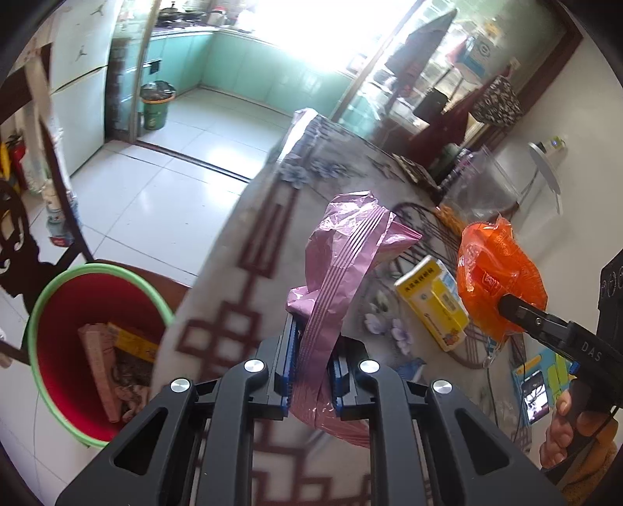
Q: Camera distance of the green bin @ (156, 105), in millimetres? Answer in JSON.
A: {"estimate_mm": 1159}
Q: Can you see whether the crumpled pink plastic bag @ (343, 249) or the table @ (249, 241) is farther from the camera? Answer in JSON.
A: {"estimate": "table"}
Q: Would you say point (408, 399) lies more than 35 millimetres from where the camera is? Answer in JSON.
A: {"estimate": true}
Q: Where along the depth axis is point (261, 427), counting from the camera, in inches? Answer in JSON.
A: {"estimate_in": 6.8}
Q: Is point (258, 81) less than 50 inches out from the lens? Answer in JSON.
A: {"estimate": false}
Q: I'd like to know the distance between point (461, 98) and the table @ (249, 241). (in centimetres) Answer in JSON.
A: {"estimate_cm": 121.1}
